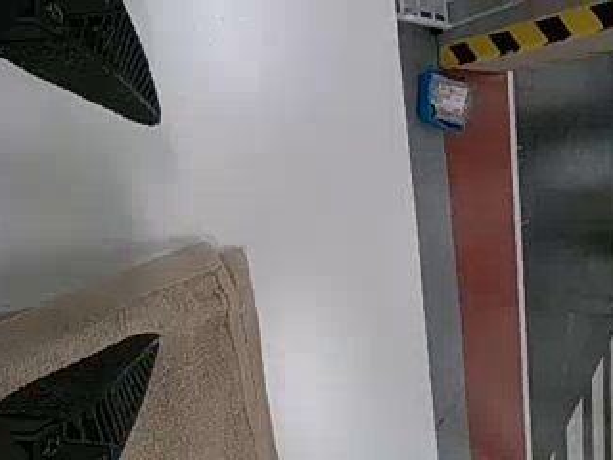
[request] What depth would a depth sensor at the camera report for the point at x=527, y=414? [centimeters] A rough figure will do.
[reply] It's 299cm away.
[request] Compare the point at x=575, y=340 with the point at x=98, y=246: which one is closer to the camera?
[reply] That would be the point at x=98, y=246.
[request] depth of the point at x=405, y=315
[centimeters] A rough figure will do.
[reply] 39cm or so.
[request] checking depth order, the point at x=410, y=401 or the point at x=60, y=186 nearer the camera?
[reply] The nearer one is the point at x=60, y=186.
